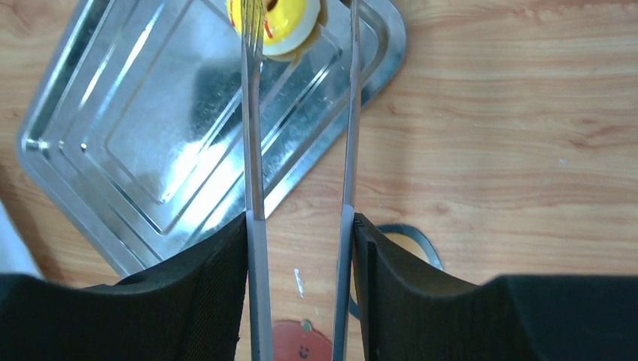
Input: A card covers exactly one half of the image, right or left. Which half must it be if the part of the steel tray at 132,156 is showing? Return JSON.
Output: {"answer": "right"}
Input: If the goal is to get the steel tray at 132,156 nearer the photo's vertical midline, should I tap its right or left side? Return JSON.
Output: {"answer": "left"}
